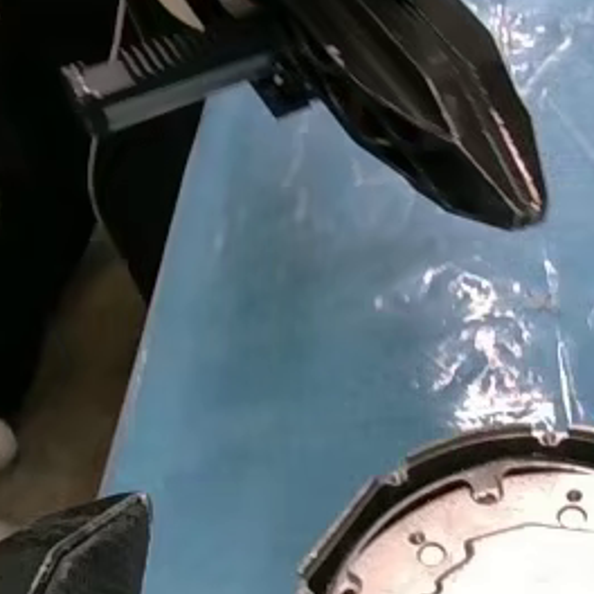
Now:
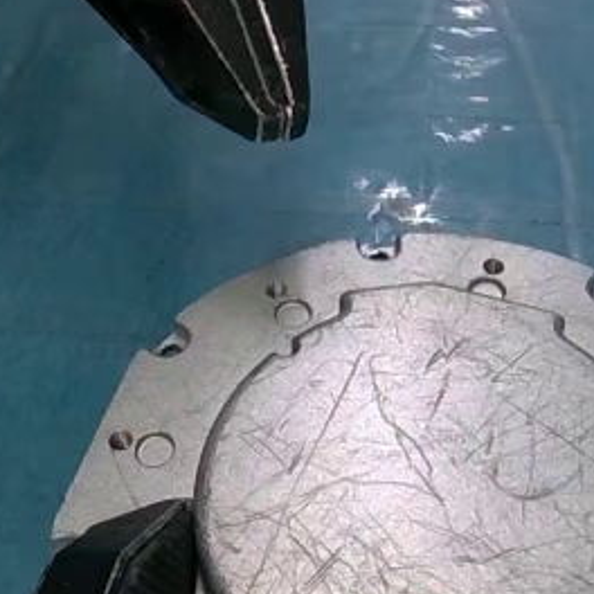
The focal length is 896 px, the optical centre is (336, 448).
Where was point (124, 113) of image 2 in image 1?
[309, 267]
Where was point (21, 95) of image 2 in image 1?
[229, 267]
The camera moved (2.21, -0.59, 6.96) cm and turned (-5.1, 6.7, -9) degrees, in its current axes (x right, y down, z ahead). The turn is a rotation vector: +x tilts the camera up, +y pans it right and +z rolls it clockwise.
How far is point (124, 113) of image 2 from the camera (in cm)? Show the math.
Match in image 1: (309, 267)
Lens distortion: small
Corrected for the turn = (309, 267) rotated by (5.1, -6.7, 9) degrees = (238, 170)
Disparity in x = 238 - 124 = 114 px
Pixels from centre = 238 - 336 = -98 px
Depth = (focal length × move right - pixels from centre × move ahead) / disparity = (896 × 2.21 - (-98) × 6.96) / 114 = (1980.16 - (-682.08)) / 114 = 2662.24 / 114 = 23.4 cm
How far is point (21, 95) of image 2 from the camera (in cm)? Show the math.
Match in image 1: (229, 267)
Lens distortion: small
Corrected for the turn = (229, 267) rotated by (5.1, -6.7, 9) degrees = (155, 154)
Disparity in x = 155 - 21 = 134 px
Pixels from centre = 155 - 336 = -181 px
Depth = (focal length × move right - pixels from centre × move ahead) / disparity = (896 × 2.21 - (-181) × 6.96) / 134 = (1980.16 - (-1259.76)) / 134 = 3239.92 / 134 = 24.2 cm
